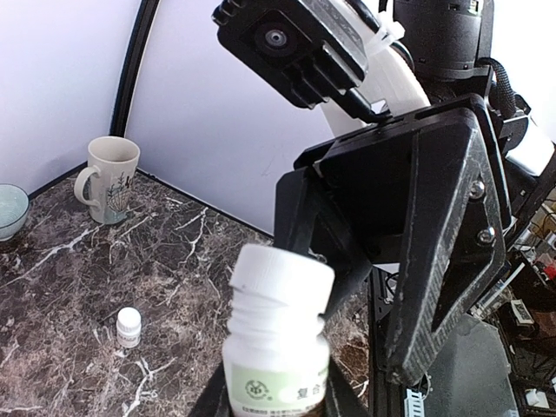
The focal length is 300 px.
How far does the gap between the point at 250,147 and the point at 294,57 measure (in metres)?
0.567

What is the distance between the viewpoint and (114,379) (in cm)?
29.6

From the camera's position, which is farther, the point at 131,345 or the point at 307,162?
the point at 131,345

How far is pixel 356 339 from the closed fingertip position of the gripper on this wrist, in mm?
487

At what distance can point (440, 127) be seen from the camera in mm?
86

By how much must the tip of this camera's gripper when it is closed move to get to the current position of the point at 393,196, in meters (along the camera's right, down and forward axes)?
(0.050, -0.060, 0.028)

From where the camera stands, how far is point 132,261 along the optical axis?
0.458 metres

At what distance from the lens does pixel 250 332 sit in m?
0.066

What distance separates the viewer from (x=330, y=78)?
9.6 centimetres

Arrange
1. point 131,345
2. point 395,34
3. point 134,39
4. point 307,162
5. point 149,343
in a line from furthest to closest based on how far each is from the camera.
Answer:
1. point 134,39
2. point 149,343
3. point 131,345
4. point 307,162
5. point 395,34

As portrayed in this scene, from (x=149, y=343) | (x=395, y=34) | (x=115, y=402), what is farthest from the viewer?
(x=149, y=343)

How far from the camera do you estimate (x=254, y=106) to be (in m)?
0.609

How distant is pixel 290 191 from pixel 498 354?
908mm

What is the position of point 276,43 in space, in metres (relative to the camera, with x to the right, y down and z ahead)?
(0.002, -0.057, 0.091)

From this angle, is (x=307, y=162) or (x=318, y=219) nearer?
(x=318, y=219)

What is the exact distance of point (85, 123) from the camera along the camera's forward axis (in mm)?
563

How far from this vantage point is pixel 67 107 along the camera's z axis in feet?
1.574

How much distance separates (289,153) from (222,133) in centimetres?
15.6

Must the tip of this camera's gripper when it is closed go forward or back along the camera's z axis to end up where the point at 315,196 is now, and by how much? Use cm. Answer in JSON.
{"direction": "forward", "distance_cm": 3.9}

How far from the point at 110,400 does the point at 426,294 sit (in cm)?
37.2

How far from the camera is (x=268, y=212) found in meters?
0.722

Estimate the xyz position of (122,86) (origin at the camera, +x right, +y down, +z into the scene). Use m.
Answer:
(-0.355, -0.297, 0.615)

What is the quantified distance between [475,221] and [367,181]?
4.9cm

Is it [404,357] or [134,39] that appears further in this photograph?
[134,39]

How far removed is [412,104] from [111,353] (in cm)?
41.3

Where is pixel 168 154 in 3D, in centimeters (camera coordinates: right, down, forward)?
(-25.0, -13.7, 69.7)

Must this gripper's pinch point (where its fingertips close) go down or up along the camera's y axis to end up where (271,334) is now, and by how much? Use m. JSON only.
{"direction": "up", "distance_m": 0.025}
